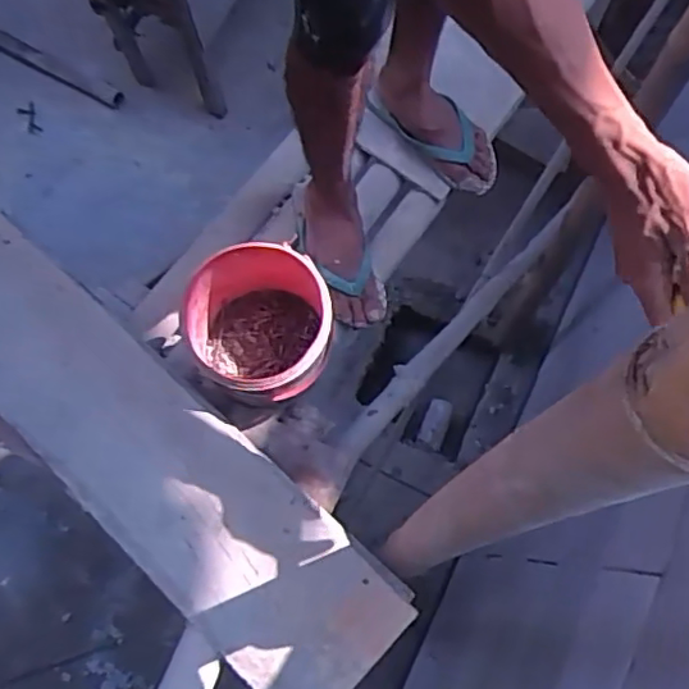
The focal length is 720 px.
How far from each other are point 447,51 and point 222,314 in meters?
0.56

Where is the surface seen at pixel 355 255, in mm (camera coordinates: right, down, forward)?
(16, -128, 1032)

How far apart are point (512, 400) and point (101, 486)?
1542mm

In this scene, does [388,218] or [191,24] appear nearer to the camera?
[388,218]

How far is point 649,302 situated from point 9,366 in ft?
2.85

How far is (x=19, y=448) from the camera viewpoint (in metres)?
0.97

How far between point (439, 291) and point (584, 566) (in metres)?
1.44

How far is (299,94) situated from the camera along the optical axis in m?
0.83

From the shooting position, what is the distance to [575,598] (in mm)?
1044

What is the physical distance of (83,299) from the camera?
3.624ft

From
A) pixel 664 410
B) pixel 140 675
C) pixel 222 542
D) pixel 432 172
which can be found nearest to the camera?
pixel 664 410

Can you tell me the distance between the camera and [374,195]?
1.12 m

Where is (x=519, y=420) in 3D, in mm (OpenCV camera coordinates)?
(529, 231, 2176)

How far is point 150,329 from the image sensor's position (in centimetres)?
105.6

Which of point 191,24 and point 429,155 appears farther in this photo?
point 191,24

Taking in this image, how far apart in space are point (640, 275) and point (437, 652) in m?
1.47

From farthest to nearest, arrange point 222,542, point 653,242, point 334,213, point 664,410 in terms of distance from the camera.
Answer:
point 334,213, point 222,542, point 653,242, point 664,410

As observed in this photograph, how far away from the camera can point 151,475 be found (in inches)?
36.31

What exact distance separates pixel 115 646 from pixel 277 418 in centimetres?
135.7

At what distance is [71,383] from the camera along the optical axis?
1.04 meters

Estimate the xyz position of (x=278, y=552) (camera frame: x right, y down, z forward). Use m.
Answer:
(-0.078, 0.246, 0.851)

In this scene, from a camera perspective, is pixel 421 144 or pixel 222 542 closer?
pixel 222 542

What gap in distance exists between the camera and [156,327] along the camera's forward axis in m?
1.06
